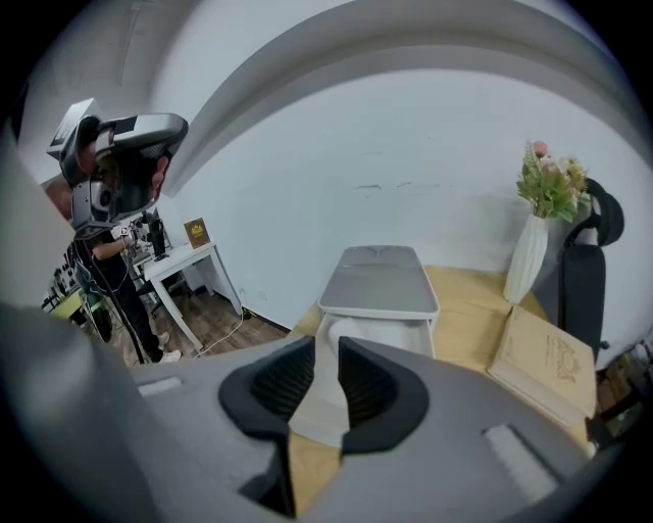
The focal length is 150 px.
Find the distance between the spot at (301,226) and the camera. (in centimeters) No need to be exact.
65 cm
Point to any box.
(352,331)
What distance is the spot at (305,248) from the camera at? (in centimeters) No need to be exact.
69 cm
